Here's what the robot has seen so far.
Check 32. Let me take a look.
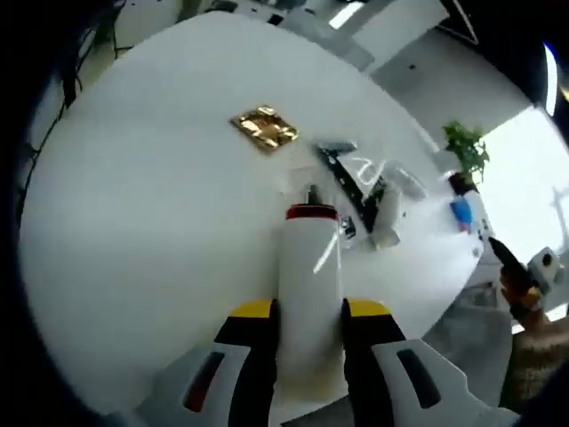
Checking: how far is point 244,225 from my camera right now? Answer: 14.0cm.
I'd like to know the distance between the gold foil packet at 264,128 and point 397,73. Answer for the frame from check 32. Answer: 332.4cm.
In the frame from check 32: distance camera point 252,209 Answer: 14.9cm.
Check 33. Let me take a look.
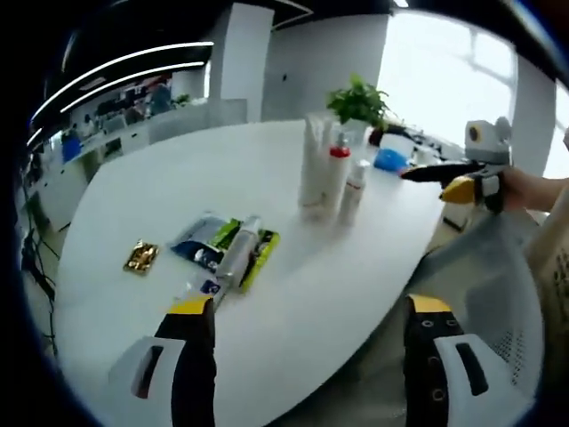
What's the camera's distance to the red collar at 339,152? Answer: 29.5cm.
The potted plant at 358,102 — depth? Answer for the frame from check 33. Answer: 82.1cm.
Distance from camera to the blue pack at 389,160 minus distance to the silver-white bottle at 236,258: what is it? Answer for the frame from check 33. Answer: 38.5cm.
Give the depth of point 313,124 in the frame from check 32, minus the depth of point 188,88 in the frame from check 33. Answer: -321.0cm.
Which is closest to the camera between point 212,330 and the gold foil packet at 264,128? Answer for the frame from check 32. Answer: Point 212,330.
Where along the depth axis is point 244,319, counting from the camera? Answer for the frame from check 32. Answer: 7.9cm.
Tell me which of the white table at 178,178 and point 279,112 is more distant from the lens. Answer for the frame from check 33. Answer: Point 279,112.
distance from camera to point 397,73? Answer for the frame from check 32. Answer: 206.9cm.
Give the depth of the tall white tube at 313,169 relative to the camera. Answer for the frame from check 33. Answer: 28.2cm.
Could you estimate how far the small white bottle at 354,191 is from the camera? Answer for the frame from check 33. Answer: 30.2cm.
